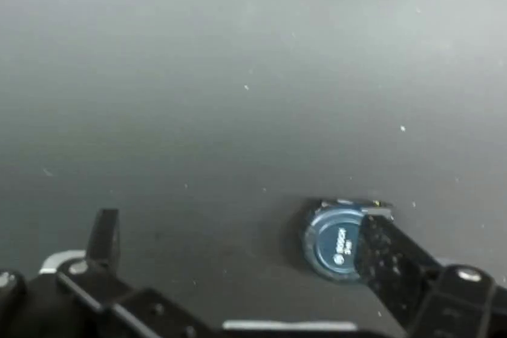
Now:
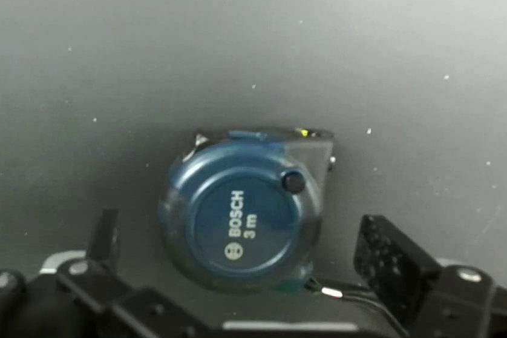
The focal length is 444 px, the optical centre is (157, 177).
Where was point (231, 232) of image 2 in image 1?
[338, 250]
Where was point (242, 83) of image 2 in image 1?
[344, 176]
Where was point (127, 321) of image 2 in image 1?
on the gripper
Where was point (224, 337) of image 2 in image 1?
on the gripper
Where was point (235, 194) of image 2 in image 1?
[341, 231]
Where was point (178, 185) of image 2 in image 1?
[312, 225]
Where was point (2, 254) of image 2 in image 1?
[205, 257]
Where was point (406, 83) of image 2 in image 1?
[434, 181]
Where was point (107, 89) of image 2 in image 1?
[272, 174]
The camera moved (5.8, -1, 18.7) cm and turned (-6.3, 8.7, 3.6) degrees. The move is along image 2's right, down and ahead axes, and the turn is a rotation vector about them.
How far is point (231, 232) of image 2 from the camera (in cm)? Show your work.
Same point in image 1: (338, 250)
Lens distortion: small
With the camera's turn undone = (338, 250) rotated by (6.3, -8.7, -3.6) degrees = (264, 189)
Disparity in y = 189 - 232 = -43 px
Pixels from centre = 189 - 177 = 12 px
Depth = (focal length × move down - pixels from centre × move ahead) / disparity = (444 × (-1) - 12 × 18.7) / (-43) = (-444 - 224.4) / (-43) = -668.4 / (-43) = 15.5 cm
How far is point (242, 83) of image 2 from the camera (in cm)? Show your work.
Same point in image 1: (344, 176)
Lens distortion: small
With the camera's turn undone = (344, 176) rotated by (6.3, -8.7, -3.6) degrees = (268, 119)
Disparity in y = 119 - 83 = 36 px
Pixels from centre = 119 - 177 = -58 px
Depth = (focal length × move down - pixels from centre × move ahead) / disparity = (444 × (-1) - (-58) × 18.7) / 36 = (-444 - (-1084.6)) / 36 = 640.6 / 36 = 17.8 cm
